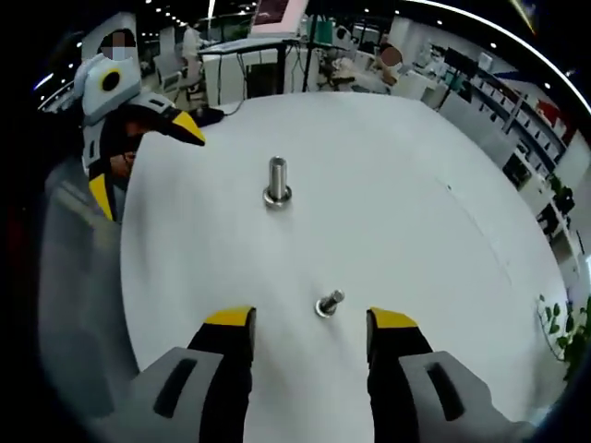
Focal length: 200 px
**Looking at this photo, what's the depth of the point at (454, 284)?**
205 mm.

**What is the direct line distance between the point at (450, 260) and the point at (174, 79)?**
2900 mm.

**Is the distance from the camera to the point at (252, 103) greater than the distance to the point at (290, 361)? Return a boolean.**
True

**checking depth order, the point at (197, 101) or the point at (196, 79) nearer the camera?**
The point at (196, 79).

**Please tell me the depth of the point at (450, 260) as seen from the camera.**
226 mm.

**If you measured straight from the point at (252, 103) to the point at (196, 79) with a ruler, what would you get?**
2264 mm.

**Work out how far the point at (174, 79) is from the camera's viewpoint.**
1526 mm.

